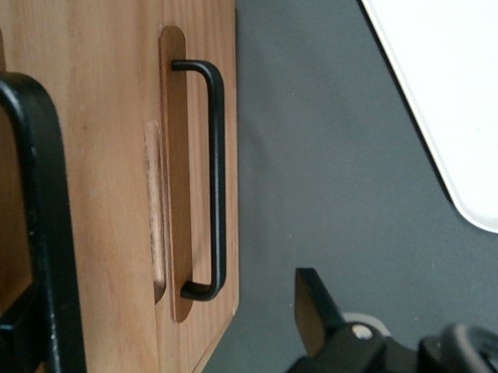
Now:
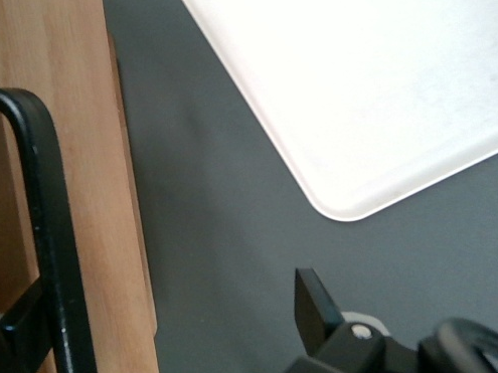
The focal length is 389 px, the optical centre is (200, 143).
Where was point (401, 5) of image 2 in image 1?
out of view
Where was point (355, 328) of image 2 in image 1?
on the gripper
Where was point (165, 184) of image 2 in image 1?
[273, 158]
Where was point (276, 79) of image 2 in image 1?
[439, 56]
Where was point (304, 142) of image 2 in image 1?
[459, 135]
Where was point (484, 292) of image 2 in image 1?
out of view
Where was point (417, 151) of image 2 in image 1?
out of view
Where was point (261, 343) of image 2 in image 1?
hidden
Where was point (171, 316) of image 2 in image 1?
[255, 295]
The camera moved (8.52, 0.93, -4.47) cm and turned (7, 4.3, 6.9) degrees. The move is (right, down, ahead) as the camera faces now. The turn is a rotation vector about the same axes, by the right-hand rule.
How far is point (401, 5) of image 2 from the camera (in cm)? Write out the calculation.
Match in image 1: out of view, so can't triangulate
Estimated depth ~ 32.3 cm
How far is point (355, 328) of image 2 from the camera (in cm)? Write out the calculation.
Match in image 1: it moves with the camera, so can't triangulate
Estimated depth ~ 9.6 cm
